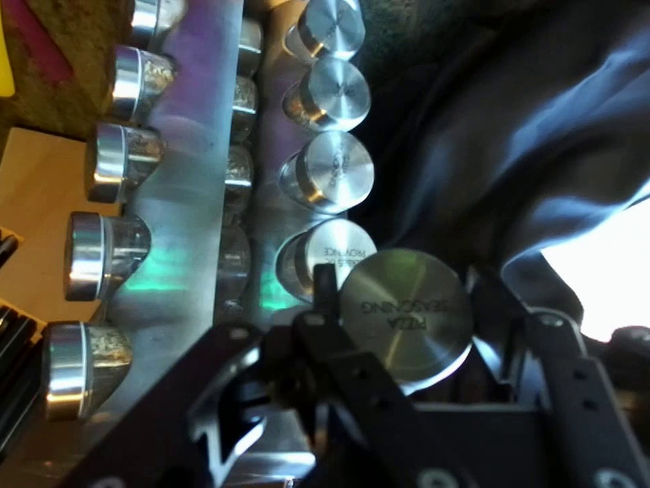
Point (602, 258) has a depth from the camera of 524 millimetres.
Of point (227, 342) and point (445, 66), nearest the camera position is point (227, 342).
The distance between the lens and point (432, 325) is 150 millimetres.
The camera sees point (168, 470) at a depth of 80 millimetres.
Looking through the camera, point (642, 38) is about 339 millimetres away.
distance from point (432, 325) to point (227, 342) is roughly 66 millimetres
